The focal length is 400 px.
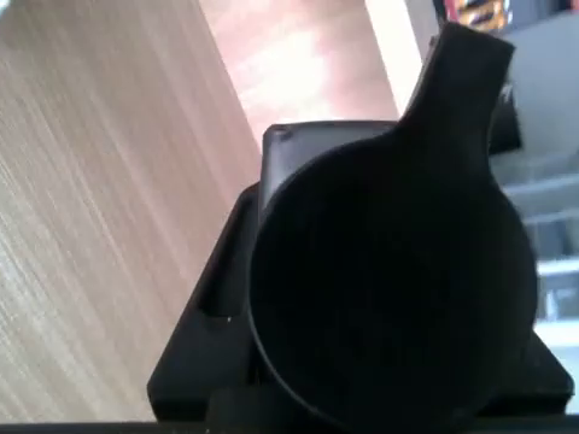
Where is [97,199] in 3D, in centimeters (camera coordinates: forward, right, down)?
(34.2, -16.6, -1.5)

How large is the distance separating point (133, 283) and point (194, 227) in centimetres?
9.8

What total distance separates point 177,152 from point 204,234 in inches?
3.76

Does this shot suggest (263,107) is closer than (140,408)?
No

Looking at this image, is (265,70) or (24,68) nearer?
(24,68)

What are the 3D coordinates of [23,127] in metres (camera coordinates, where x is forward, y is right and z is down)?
(0.297, -0.200, -0.068)

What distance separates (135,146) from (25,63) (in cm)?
10.8

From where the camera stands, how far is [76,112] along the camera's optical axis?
33.5cm

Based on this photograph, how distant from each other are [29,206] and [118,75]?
0.15m

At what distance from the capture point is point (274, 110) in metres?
0.47

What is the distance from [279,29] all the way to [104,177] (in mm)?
245

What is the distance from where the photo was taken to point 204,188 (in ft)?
1.50

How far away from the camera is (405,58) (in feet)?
0.83

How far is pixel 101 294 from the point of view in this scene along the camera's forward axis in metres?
0.34

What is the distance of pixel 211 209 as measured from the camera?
0.46 metres

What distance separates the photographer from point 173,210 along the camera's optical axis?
0.41 m

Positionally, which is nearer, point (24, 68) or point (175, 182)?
point (24, 68)

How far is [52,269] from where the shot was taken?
0.993ft

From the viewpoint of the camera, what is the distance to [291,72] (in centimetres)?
44.8

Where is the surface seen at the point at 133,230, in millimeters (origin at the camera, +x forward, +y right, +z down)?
(370, -146, 13)

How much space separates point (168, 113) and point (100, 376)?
0.864ft
